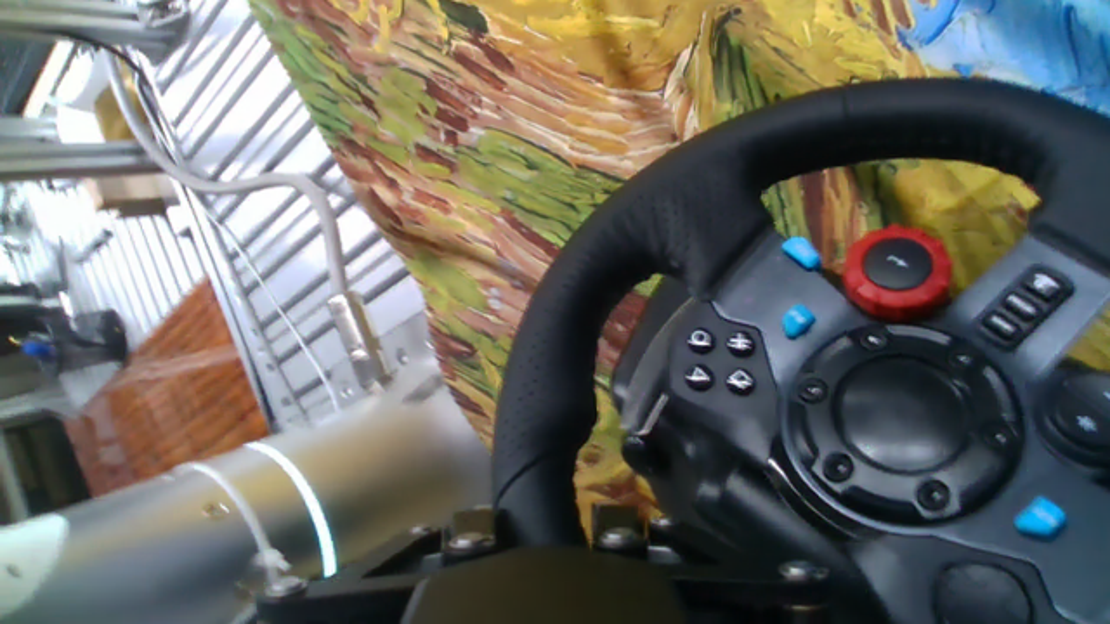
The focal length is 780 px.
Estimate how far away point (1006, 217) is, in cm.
35.7
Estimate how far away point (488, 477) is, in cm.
58.5
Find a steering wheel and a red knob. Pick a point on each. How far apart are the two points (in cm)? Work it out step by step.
Steering wheel: pixel (876, 413), depth ≈ 23.3 cm
Red knob: pixel (899, 266), depth ≈ 23.5 cm
Difference in the image plane ≈ 4.4 cm
Depth difference = 23.5 − 23.3 = 0.2 cm
Total distance = √(difference in the image plane² + depth difference²) = √(4.4² + 0.2²) = 4.4 cm
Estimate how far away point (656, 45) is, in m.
0.450
